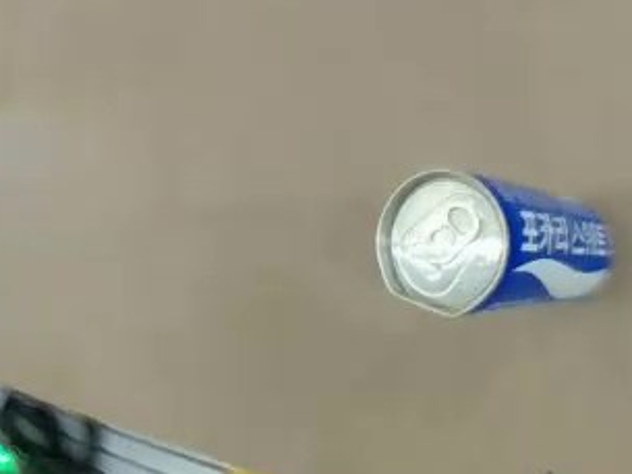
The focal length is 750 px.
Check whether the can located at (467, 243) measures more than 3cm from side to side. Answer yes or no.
yes

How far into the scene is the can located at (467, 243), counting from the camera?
Somewhere near 26.3cm.

